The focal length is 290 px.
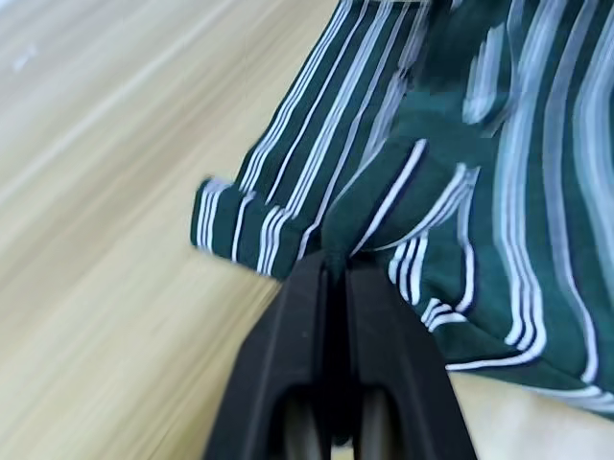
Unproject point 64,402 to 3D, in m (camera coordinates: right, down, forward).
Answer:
(-0.128, 0.080, 0.147)

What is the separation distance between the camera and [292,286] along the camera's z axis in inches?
2.84

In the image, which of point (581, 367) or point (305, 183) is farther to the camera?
point (305, 183)

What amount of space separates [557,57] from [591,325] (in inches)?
7.04

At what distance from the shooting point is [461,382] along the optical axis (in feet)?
0.421

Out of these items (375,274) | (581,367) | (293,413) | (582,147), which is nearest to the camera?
(293,413)

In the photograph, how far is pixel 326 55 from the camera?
0.784ft

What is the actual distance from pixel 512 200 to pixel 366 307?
0.142 meters

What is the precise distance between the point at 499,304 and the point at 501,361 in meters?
0.024

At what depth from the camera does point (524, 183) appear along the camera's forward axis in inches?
6.50

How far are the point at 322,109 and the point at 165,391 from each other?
0.200m

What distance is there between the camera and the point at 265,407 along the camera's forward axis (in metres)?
0.052

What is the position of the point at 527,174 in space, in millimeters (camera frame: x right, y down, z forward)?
(121, -41, 167)

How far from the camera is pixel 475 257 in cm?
13.8

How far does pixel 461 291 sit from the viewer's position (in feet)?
0.422

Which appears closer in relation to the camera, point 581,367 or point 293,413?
point 293,413

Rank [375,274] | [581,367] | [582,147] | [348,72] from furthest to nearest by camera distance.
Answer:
[348,72], [582,147], [581,367], [375,274]

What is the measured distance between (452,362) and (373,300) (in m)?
0.083

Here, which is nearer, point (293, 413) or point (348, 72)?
point (293, 413)

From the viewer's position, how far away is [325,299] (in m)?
0.068

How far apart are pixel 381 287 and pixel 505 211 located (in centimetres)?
12.7

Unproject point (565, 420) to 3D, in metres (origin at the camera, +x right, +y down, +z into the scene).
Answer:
(0.109, 0.076, 0.125)

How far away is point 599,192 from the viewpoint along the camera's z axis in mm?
153
